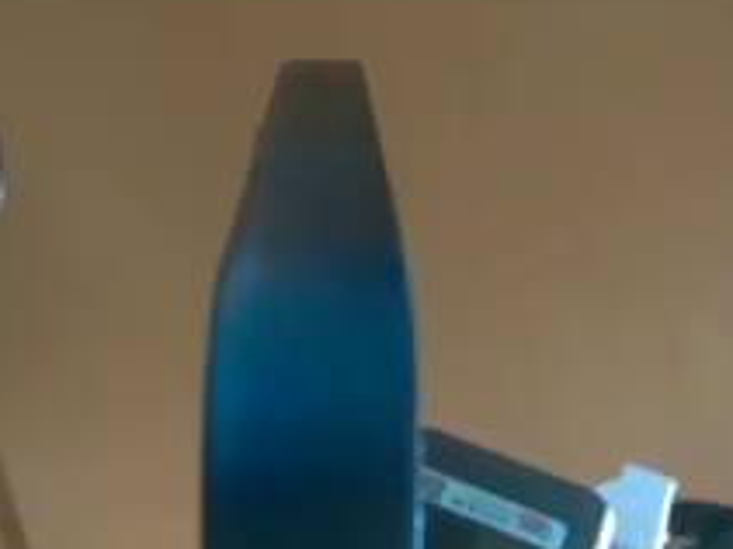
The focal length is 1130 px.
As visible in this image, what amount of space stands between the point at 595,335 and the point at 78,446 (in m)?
0.439

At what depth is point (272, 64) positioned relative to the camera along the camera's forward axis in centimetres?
82.8

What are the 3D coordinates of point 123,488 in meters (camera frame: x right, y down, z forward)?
(-0.209, 0.184, 0.961)

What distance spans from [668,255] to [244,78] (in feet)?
1.158

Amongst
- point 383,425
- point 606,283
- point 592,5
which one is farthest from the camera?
point 606,283

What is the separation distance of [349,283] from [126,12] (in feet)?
2.608

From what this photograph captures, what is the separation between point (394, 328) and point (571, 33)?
796mm

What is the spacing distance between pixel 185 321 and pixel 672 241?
0.387 m

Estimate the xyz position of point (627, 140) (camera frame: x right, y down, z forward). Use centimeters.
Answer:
(19.4, -10.0, 85.2)

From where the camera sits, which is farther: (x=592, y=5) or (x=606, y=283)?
(x=606, y=283)

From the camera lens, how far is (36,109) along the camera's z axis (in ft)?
2.756

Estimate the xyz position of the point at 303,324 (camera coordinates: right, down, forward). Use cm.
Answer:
(-0.3, 0.3, 6.0)

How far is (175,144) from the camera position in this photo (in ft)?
2.786

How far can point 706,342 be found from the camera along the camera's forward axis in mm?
914

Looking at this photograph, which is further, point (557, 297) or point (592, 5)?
point (557, 297)

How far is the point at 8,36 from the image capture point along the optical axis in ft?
2.695

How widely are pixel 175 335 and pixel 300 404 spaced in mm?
863

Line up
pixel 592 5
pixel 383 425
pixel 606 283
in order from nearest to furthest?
pixel 383 425, pixel 592 5, pixel 606 283

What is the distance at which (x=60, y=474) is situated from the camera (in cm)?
95.6

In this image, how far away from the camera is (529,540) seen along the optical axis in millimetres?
192

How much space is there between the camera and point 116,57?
82.6 cm

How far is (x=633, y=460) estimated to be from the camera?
3.129ft
